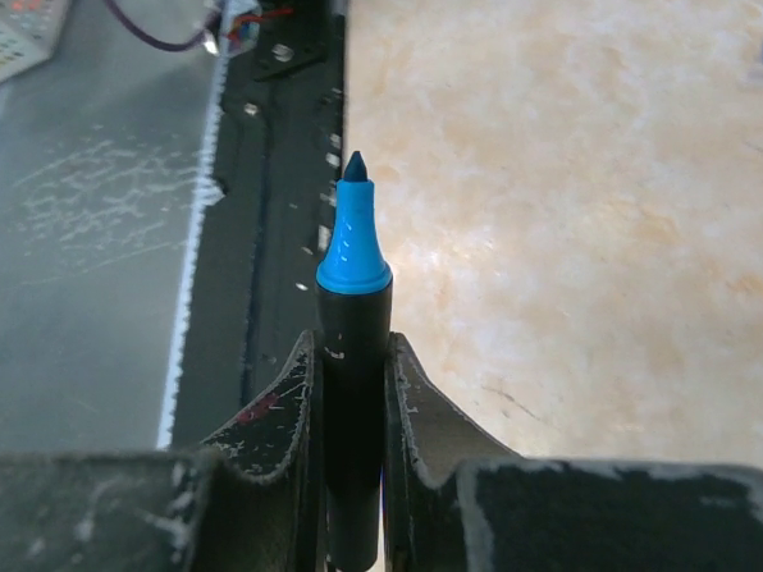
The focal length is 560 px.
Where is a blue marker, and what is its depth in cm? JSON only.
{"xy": [353, 278], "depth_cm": 11.1}
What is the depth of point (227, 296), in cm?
37.8
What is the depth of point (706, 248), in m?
0.260
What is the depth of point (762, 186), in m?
0.259
